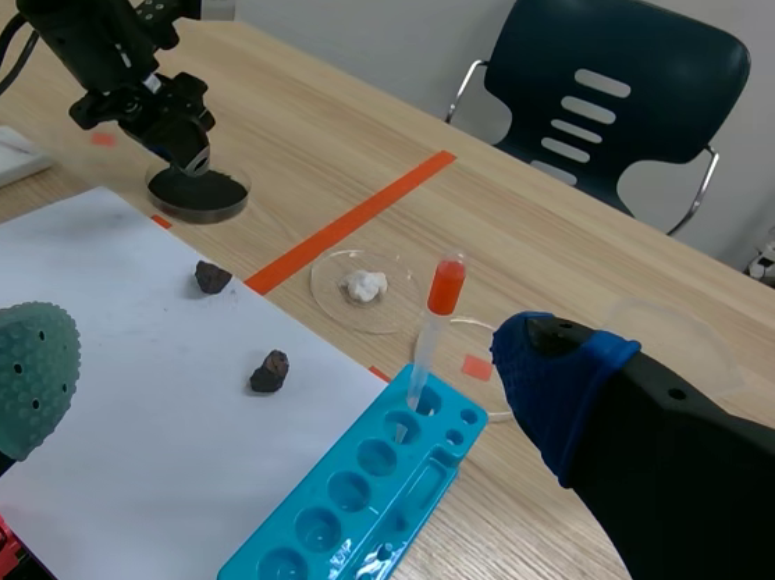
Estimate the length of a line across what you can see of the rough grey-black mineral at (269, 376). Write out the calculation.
Actual size ≈ 2.9 cm
Edge pixels: (256, 392), (286, 357)
Apparent size = √((286 - 256)² + (392 - 357)²) = 46 px
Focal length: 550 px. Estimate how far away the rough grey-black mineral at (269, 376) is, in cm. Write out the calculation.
Depth = focal length · actual size / apparent size = 550 · 2.9 / 46 = 34.7 cm
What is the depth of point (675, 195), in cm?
132.6
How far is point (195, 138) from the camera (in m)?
0.398
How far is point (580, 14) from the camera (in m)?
1.021
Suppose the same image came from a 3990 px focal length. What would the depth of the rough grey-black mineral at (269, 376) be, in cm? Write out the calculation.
Depth = focal length · actual size / apparent size = 3990 · 2.9 / 46 = 251.5 cm
